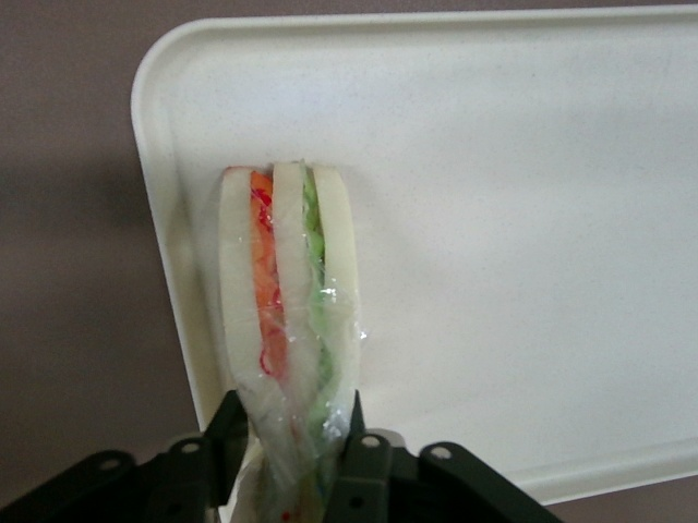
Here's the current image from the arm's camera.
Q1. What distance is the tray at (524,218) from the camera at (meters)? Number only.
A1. 0.207

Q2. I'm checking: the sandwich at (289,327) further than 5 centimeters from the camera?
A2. yes

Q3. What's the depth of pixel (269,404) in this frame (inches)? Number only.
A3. 4.8

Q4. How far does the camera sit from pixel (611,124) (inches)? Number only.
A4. 7.9

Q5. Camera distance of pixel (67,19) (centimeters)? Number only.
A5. 15.4

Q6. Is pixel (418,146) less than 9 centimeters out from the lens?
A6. no

